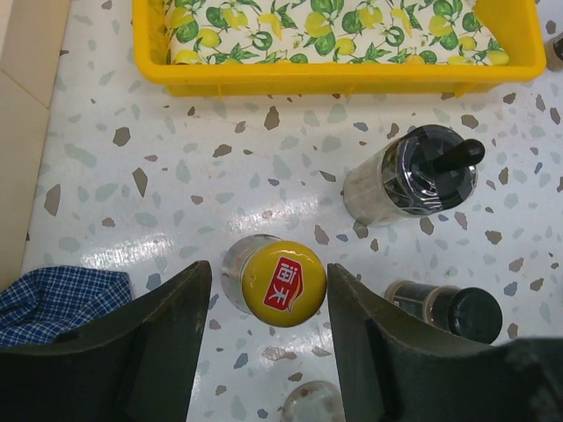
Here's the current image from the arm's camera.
How wide do my fingers need to spread to hold the yellow bottle cap at (284, 277) in millimeters?
32
Of the yellow bottle cap at (284, 277) and the yellow tray at (511, 19), which lies nearer to the camera?
yellow bottle cap
how far is the yellow bottle cap at (284, 277) from the yellow tray at (511, 19) in real life
Give it in millimeters.
385
